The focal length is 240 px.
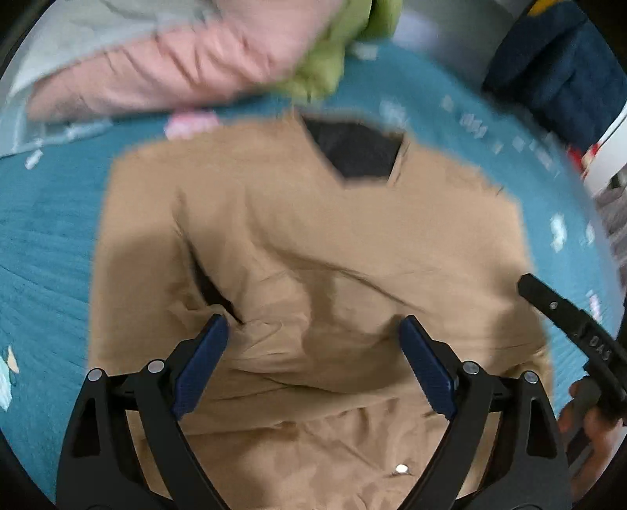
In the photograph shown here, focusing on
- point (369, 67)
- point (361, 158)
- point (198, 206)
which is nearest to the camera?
point (198, 206)

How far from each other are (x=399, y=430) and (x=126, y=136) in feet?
1.24

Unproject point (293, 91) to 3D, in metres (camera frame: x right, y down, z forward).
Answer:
(-0.025, -0.206, 0.256)

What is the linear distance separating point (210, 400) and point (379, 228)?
16.7 cm

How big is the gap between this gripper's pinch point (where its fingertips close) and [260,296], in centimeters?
3.3

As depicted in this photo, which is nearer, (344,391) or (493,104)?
(344,391)

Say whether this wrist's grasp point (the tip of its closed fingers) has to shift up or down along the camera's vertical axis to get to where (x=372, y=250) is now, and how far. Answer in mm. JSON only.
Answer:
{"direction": "up", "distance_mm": 37}

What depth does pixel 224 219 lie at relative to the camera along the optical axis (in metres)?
0.15

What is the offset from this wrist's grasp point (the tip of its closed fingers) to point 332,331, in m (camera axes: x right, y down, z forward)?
(0.012, 0.012, 0.009)

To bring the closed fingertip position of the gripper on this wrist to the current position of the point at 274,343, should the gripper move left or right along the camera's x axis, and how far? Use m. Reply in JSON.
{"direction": "left", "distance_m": 0.022}

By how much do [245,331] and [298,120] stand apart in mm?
206

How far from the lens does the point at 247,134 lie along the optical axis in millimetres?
203

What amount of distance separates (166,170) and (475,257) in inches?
11.24

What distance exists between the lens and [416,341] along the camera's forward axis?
101 millimetres

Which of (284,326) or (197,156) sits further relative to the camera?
(197,156)

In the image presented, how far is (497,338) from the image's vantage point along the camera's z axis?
155 millimetres

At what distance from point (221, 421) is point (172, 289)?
0.280ft

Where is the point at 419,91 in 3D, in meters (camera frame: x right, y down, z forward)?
(0.216, -0.331, 0.374)

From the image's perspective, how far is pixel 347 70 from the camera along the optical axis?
1.121ft

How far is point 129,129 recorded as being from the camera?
19.6 cm

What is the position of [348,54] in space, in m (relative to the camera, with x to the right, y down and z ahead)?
(0.078, -0.436, 0.389)

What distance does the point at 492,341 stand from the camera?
0.15 m

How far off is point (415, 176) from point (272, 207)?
0.15 meters

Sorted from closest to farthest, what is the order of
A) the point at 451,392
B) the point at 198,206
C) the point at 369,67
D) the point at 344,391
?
1. the point at 451,392
2. the point at 344,391
3. the point at 198,206
4. the point at 369,67

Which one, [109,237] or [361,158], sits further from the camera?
[361,158]

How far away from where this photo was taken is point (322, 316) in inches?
5.63

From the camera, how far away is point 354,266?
0.16 metres
